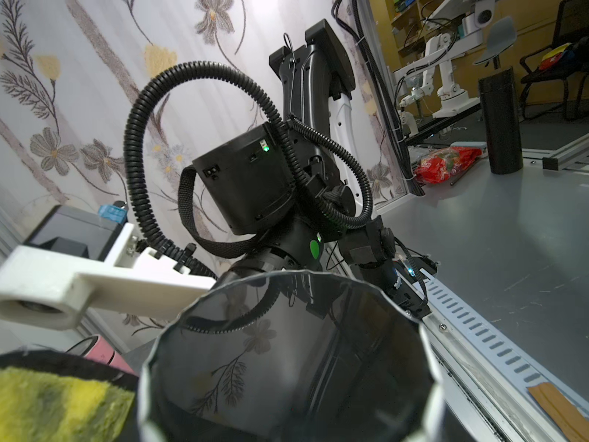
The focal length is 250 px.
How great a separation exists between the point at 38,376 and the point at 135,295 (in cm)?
4.2

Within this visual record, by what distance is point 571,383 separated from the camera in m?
0.262

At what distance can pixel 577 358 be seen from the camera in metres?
0.277

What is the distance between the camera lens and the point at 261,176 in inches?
6.67

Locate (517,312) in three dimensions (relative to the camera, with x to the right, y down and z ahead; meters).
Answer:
(0.318, 0.122, 0.347)

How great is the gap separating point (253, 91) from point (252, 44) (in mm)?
576

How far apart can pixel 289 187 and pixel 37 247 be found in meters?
0.137

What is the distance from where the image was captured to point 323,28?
0.295m

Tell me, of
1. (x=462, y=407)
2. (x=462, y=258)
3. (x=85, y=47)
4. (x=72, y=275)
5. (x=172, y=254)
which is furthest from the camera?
(x=85, y=47)

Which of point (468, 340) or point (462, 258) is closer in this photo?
point (468, 340)

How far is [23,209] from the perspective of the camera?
0.643m

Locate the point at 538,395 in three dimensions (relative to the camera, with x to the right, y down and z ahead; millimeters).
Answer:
(266, 178, 265)

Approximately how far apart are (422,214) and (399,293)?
0.971 feet

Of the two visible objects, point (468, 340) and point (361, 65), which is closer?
point (468, 340)

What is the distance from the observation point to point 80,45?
22.49 inches

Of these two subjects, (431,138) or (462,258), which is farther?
(431,138)

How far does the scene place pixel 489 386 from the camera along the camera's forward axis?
0.956 ft

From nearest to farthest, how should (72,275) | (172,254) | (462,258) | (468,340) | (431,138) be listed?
(72,275)
(172,254)
(468,340)
(462,258)
(431,138)

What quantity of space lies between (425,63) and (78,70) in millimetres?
859

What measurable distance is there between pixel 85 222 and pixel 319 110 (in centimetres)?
25.2

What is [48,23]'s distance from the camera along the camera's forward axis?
55.1cm

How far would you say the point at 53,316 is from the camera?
0.110 m

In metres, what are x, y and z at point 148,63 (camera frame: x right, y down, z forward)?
(-0.356, -0.360, 0.605)
